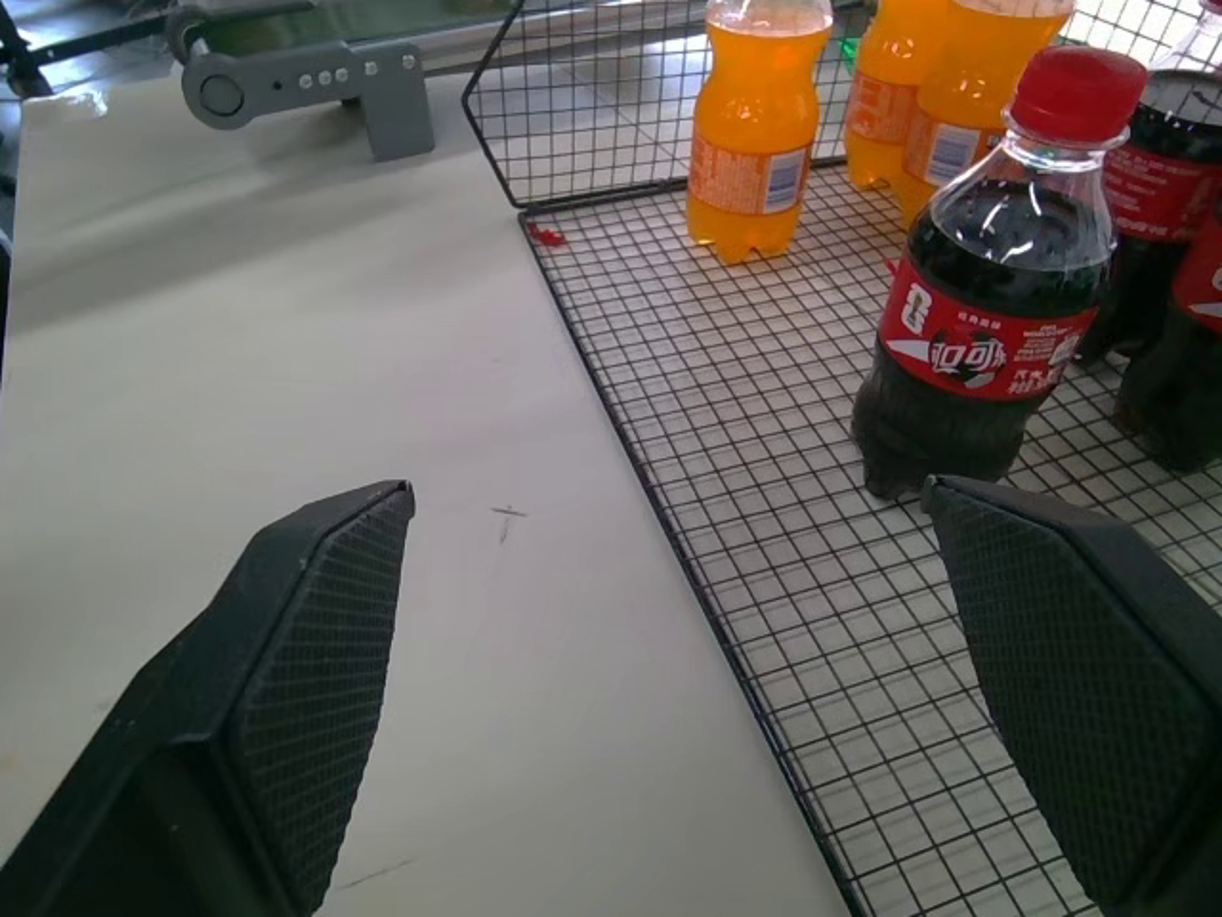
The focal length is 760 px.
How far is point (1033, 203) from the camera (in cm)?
21.9
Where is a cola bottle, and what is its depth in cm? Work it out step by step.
Position in the image: (984, 325)
Opposite edges: (908, 239), (1094, 314)
Size in the image = sqrt((1094 - 908)^2 + (314 - 239)^2) = 201 px
Real size ≈ 6.1 cm
Distance = focal length * real size / size in the image = 760 * 6.1 / 201 = 23.1 cm
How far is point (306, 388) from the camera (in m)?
0.35
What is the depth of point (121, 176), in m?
0.49
